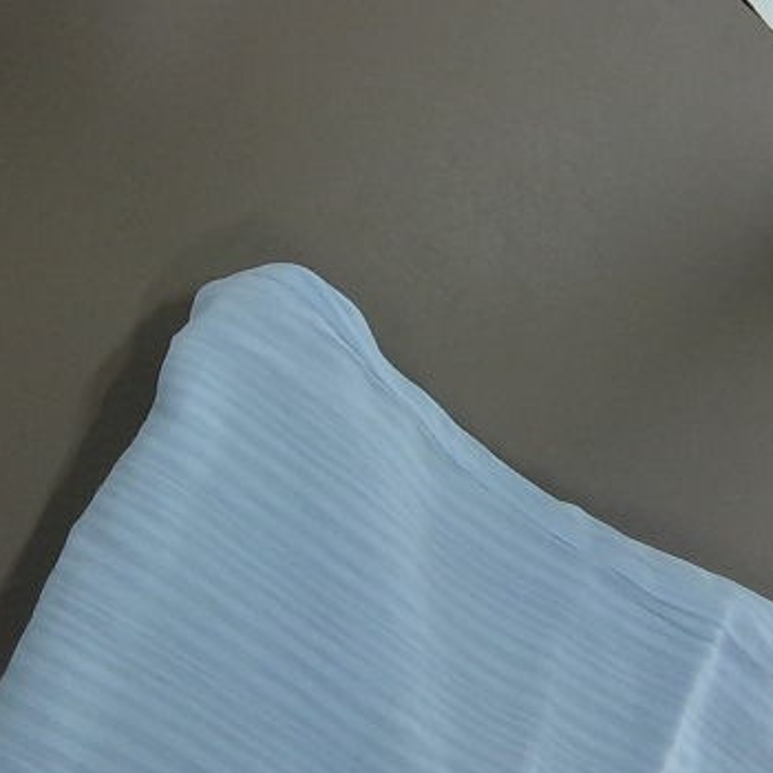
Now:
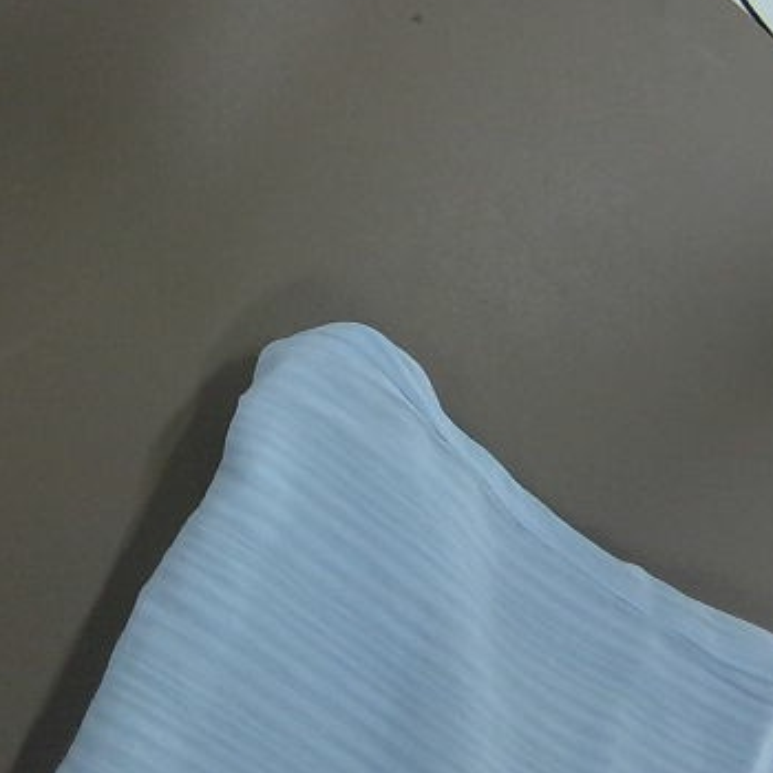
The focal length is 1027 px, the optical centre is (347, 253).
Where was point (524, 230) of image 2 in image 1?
[468, 175]
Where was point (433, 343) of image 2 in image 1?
[373, 286]
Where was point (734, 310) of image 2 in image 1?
[679, 256]
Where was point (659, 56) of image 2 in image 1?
[609, 2]
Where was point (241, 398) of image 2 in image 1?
[174, 338]
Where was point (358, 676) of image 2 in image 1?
[292, 611]
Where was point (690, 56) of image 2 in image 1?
[641, 3]
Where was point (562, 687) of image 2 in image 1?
[496, 623]
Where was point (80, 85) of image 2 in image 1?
[12, 24]
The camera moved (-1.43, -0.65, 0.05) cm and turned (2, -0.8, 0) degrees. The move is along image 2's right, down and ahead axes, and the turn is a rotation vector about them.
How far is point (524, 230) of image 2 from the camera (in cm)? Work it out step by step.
Match in image 1: (468, 175)
Lens distortion: small
Without the rotation = (468, 175) rotated by (-2, 0.8, 0) degrees = (482, 211)
Disparity in x = 482 - 524 = -42 px
Pixels from centre = 482 - 347 = 135 px
Depth = (focal length * move right - pixels from centre * move ahead) / disparity = (1027 * (-1.43) - 135 * 0.05) / (-42) = (-1468.61 - 6.75) / (-42) = -1475.36 / (-42) = 35.1 cm
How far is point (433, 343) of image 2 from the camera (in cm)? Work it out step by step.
Match in image 1: (373, 286)
Lens distortion: small
Without the rotation = (373, 286) rotated by (-2, 0.8, 0) degrees = (387, 322)
Disparity in x = 387 - 433 = -46 px
Pixels from centre = 387 - 347 = 40 px
Depth = (focal length * move right - pixels from centre * move ahead) / disparity = (1027 * (-1.43) - 40 * 0.05) / (-46) = (-1468.61 - 2) / (-46) = -1470.61 / (-46) = 32.0 cm
